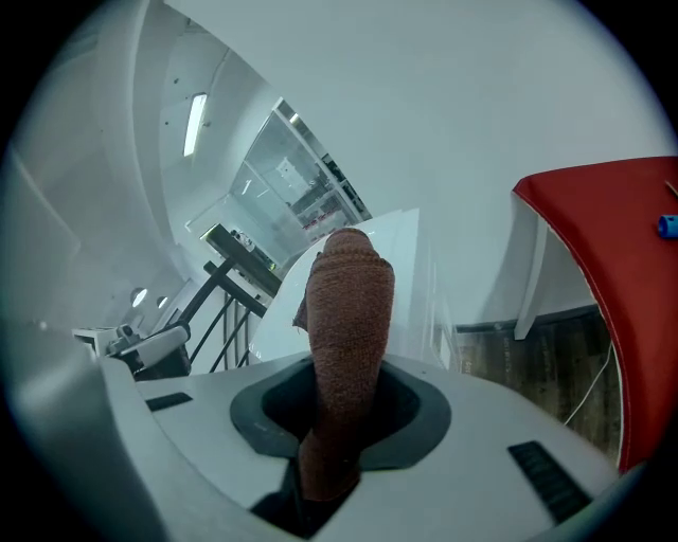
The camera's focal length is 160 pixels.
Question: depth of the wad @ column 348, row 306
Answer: Its depth is about 7.6 cm.

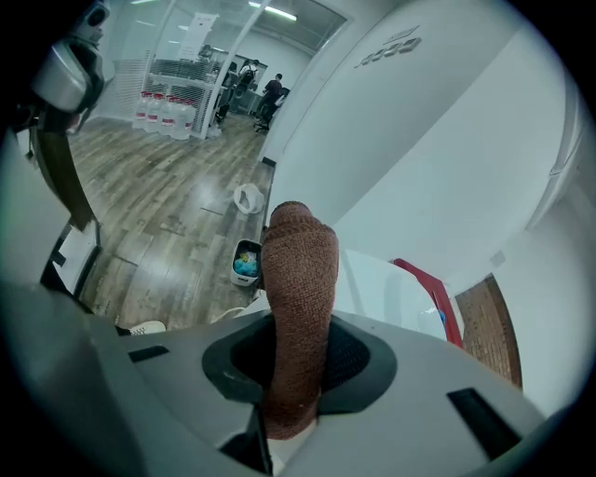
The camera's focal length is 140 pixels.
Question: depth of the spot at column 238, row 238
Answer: Its depth is about 104.6 cm.

